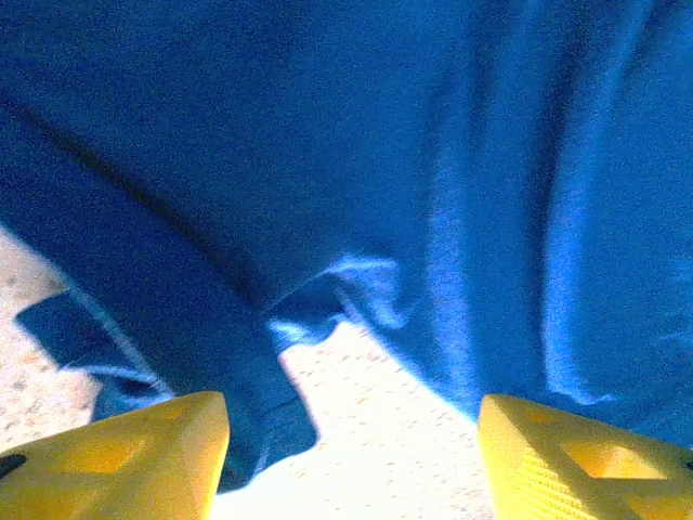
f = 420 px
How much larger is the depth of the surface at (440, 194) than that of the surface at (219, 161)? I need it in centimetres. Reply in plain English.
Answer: The depth of the surface at (440, 194) exceeds that of the surface at (219, 161) by 2.7cm.
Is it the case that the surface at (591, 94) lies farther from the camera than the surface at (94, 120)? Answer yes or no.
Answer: yes
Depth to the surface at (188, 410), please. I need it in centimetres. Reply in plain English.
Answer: The range from the camera to the surface at (188, 410) is 7.9cm.
